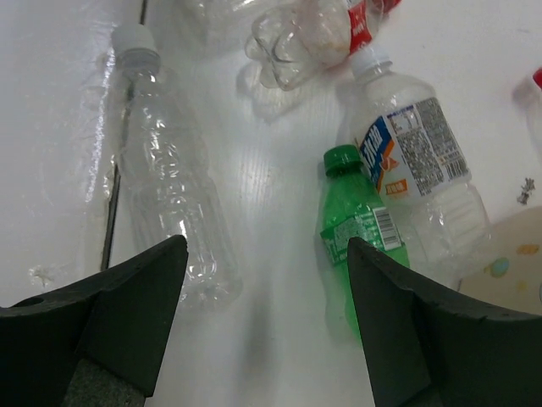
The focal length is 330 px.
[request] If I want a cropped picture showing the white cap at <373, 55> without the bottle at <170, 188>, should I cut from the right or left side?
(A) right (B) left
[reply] B
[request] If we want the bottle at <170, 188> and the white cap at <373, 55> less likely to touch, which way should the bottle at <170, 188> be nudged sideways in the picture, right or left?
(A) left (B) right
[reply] A
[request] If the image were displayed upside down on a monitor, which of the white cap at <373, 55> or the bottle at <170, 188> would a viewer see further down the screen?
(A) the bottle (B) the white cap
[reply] B
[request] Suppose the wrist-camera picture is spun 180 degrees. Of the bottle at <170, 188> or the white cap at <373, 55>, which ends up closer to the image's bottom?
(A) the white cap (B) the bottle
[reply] A
